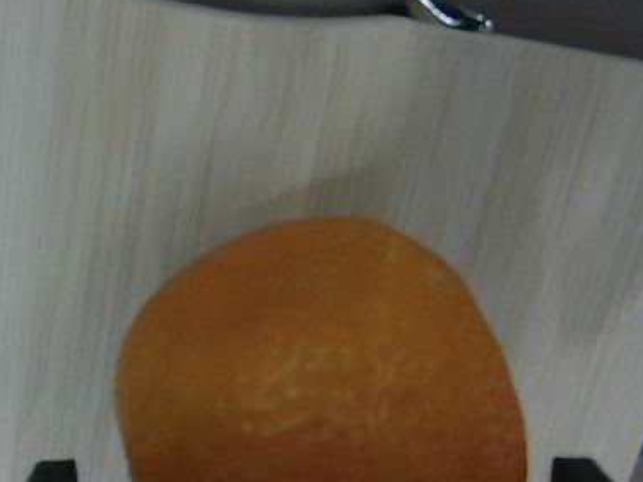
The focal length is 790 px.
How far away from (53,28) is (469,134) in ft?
0.299

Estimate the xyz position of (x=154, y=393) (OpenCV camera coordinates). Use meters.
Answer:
(-0.027, 0.025, 0.127)

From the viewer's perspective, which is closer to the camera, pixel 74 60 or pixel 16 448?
pixel 74 60

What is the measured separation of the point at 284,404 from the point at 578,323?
9.7cm

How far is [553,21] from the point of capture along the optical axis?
17.6 cm

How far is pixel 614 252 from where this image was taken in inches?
7.29

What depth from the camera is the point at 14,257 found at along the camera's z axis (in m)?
0.176

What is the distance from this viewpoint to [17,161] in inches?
6.65

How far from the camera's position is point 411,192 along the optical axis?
0.177 metres

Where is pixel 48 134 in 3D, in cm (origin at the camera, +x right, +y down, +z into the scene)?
(-5.9, -2.3, 16.7)

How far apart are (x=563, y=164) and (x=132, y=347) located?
0.101m

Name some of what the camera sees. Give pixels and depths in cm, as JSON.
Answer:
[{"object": "orange", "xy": [324, 411], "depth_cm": 11.7}]

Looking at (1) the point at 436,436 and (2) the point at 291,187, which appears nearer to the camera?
(1) the point at 436,436

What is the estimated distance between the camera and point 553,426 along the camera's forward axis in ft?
0.655

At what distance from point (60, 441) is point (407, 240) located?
0.105m

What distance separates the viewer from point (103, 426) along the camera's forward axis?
0.632 feet

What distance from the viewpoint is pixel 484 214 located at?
0.180m

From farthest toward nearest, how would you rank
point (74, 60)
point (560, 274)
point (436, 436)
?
point (560, 274) > point (74, 60) > point (436, 436)
